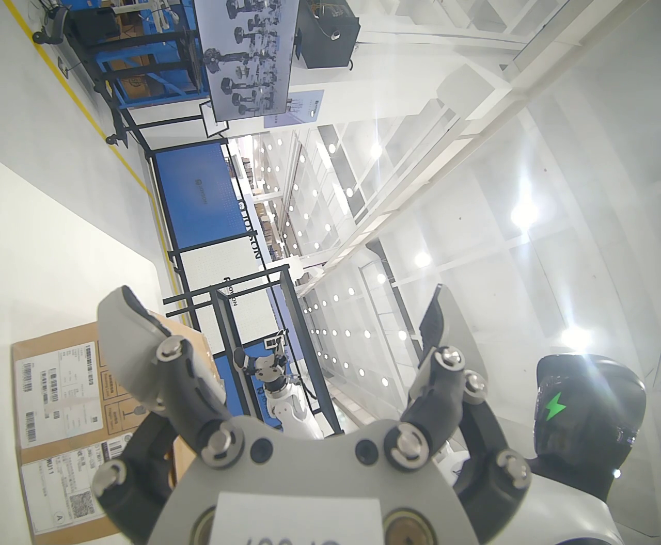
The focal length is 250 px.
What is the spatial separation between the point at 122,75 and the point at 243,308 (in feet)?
8.530

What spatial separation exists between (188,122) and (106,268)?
11.334ft

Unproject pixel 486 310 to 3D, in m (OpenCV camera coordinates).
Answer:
(3.022, 0.590, 4.293)

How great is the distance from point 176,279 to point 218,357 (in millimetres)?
1085

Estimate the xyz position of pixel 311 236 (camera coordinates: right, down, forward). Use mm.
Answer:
(-112, -1073, 6488)

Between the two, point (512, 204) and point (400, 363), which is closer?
point (512, 204)

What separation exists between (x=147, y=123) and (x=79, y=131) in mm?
1412

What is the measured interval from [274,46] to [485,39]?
2983 millimetres

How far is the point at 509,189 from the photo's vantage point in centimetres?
383.1

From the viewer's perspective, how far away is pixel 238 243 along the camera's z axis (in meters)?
3.241

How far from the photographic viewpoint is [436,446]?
0.206 feet

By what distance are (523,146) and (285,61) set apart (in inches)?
147.33

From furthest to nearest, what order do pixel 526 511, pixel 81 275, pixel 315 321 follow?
pixel 315 321
pixel 81 275
pixel 526 511

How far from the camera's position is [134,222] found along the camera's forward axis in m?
2.420

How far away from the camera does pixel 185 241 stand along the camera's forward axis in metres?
3.092

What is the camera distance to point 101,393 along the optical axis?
0.876 feet

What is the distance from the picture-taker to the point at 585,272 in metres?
3.218

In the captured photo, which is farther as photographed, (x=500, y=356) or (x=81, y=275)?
(x=500, y=356)

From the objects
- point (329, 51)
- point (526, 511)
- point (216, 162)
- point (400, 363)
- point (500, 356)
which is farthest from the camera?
point (400, 363)

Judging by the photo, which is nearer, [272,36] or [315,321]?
[272,36]

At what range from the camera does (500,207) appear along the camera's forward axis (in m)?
3.970

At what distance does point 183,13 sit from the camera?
6.374ft

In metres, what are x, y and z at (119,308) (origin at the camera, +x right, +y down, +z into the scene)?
(-0.067, 0.011, 0.082)
